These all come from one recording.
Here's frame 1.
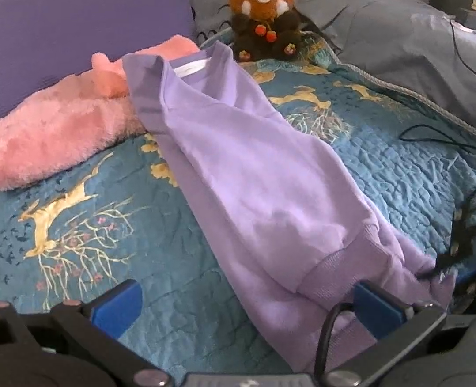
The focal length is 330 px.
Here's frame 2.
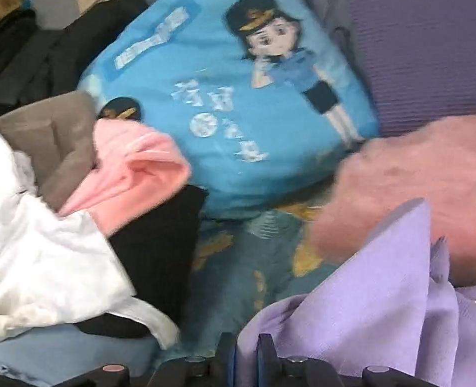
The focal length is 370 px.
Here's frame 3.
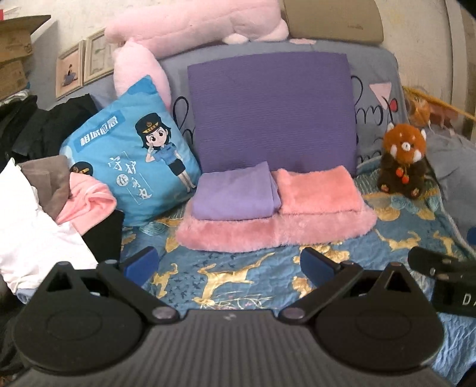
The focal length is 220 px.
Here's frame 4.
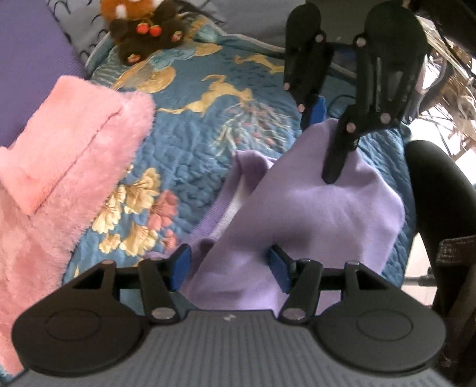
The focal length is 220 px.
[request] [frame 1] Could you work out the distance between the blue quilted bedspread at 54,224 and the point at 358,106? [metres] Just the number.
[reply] 0.496
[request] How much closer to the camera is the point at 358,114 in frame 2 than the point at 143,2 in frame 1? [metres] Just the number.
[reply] 0.095
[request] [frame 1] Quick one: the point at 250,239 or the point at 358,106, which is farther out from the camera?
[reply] point at 358,106
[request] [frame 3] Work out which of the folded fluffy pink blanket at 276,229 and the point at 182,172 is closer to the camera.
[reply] folded fluffy pink blanket at 276,229
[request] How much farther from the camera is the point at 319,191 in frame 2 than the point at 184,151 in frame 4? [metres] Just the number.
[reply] 0.273
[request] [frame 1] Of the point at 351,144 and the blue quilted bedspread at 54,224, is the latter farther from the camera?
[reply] No.
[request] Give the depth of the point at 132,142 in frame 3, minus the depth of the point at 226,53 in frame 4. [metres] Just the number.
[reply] 0.165
